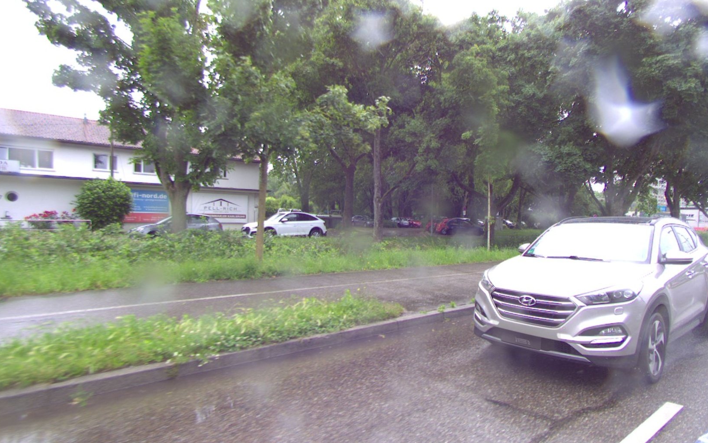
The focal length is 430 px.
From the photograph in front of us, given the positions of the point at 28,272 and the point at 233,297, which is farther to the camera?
the point at 28,272

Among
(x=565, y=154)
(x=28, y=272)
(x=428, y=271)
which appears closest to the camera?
(x=28, y=272)

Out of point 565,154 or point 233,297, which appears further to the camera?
point 565,154

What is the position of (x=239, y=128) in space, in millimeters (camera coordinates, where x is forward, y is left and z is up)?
(8552, 2258, 1768)

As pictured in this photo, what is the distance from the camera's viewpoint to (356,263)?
450 inches

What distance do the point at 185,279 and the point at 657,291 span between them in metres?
7.84

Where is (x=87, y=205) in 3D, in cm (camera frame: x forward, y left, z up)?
(2381, 1444, 84)

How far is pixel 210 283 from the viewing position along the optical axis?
8616mm

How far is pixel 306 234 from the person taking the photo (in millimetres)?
20026

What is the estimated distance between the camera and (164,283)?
8.40 meters

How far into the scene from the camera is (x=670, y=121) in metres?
18.2

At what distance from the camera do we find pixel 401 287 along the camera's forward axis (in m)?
8.74

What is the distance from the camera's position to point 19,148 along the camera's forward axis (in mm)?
31128

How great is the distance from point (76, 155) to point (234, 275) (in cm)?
3056

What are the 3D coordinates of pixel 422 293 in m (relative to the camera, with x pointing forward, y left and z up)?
(8.02, -1.29, -1.31)

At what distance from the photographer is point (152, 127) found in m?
17.2

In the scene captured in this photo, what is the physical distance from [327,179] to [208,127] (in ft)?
165

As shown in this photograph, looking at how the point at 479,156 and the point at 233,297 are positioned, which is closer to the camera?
the point at 233,297

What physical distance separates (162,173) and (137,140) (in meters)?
1.42

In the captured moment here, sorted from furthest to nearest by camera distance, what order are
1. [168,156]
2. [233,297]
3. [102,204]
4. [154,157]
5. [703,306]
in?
[102,204], [168,156], [154,157], [233,297], [703,306]

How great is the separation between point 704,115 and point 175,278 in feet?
70.5

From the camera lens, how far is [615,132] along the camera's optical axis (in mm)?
21608

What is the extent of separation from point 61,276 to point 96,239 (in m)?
7.96
